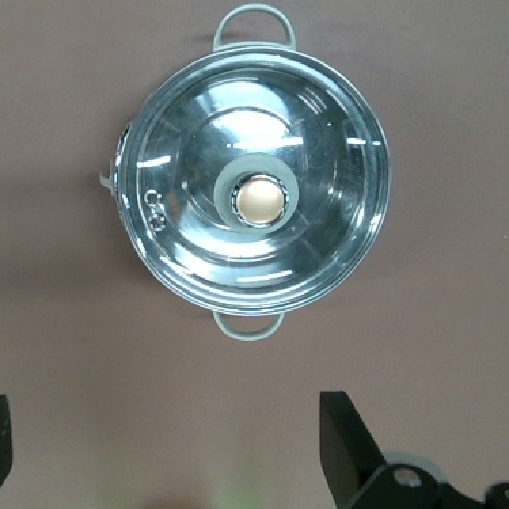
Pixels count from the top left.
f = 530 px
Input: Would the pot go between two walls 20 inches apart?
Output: yes
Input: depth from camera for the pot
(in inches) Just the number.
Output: 16.2
